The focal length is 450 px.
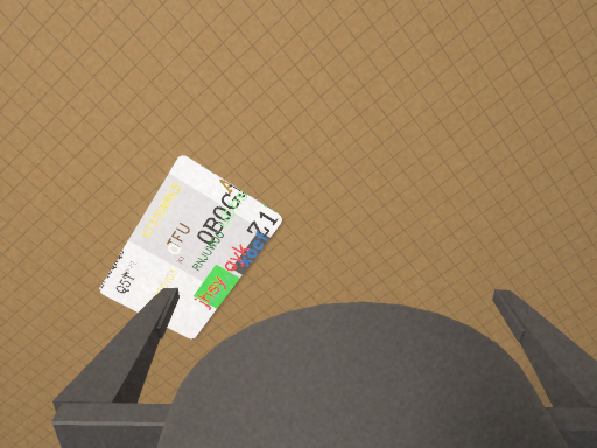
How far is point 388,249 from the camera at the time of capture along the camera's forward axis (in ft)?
0.71

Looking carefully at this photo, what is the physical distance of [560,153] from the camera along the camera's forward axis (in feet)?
0.64

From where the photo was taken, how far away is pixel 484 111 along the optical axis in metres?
0.19

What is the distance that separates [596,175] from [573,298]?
0.07 m

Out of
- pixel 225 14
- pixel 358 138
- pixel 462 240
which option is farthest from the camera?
pixel 462 240

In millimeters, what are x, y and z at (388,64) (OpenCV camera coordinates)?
(36, -64, 180)

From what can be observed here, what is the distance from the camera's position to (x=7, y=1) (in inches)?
6.64

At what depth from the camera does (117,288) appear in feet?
0.73

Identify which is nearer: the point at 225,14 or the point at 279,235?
the point at 225,14

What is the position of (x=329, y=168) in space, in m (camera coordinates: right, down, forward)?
(0.014, -0.024, 0.198)

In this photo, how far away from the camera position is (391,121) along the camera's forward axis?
0.621 feet

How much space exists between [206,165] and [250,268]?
55 millimetres

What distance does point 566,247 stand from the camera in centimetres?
21.6

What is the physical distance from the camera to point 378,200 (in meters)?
0.20

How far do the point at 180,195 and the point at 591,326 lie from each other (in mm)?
220

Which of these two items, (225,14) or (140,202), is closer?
(225,14)

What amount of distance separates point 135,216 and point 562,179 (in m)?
0.19
